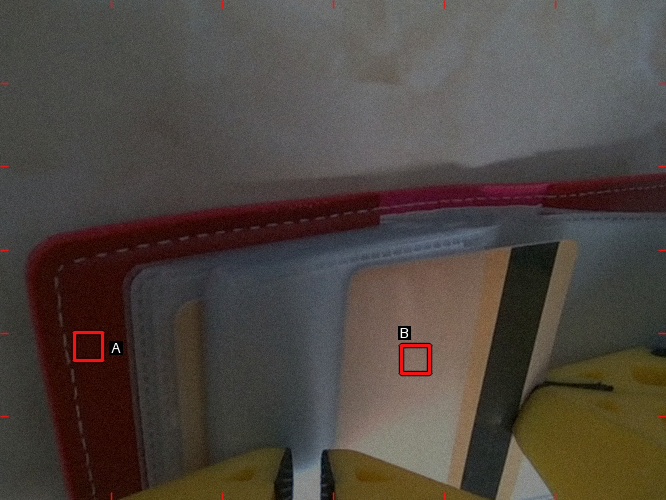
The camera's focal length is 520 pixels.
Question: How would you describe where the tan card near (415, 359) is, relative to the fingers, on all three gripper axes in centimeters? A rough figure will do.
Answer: right 2, up 2, forward 1

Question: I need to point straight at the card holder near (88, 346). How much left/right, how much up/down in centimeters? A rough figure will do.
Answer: left 3, up 3

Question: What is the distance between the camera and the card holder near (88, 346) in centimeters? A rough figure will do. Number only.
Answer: 7

